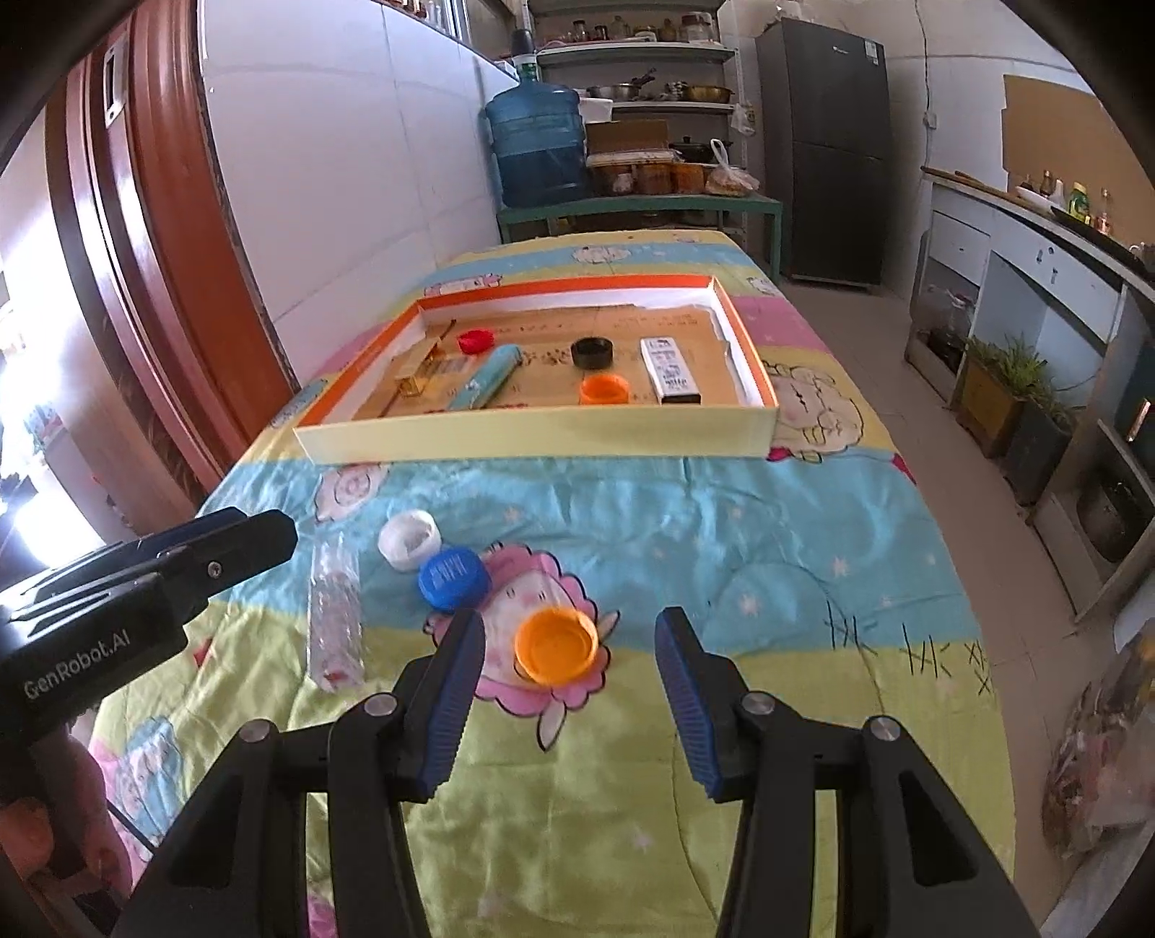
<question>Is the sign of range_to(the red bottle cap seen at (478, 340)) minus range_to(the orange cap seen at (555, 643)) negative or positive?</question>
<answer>positive</answer>
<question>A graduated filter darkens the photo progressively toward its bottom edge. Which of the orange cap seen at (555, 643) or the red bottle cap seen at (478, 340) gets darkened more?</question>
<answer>the orange cap</answer>
